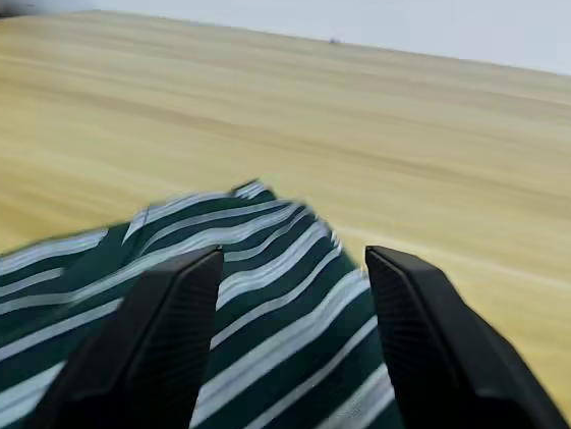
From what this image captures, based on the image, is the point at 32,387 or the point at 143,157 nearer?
the point at 32,387

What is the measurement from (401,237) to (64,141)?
11.15 inches

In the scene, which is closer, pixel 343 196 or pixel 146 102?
pixel 343 196

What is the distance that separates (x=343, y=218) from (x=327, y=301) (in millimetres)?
76

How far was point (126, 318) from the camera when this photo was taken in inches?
2.44

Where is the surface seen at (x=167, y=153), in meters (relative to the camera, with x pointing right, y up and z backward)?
(-0.098, 0.051, -0.263)

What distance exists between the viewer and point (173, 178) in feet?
0.771

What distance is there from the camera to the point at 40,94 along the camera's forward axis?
34.5 cm

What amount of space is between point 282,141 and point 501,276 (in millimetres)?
204

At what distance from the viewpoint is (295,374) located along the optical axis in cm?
12.4

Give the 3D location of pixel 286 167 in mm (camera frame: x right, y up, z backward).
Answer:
(1, 39, -257)

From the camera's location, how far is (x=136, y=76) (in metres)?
0.401

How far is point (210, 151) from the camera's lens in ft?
0.887

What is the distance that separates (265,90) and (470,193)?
26.8 centimetres

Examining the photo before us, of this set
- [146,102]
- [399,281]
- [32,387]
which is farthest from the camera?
[146,102]

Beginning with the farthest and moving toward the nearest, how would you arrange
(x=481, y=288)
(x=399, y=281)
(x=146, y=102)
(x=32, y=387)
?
1. (x=146, y=102)
2. (x=481, y=288)
3. (x=32, y=387)
4. (x=399, y=281)

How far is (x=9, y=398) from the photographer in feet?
0.377

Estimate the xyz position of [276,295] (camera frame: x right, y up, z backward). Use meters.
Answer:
(-0.004, -0.040, -0.151)

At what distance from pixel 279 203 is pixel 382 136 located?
16.8cm

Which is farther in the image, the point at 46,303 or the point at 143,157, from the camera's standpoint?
the point at 143,157

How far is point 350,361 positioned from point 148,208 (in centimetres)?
15.0

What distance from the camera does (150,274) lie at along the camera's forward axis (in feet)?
0.245

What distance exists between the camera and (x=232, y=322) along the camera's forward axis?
140 millimetres
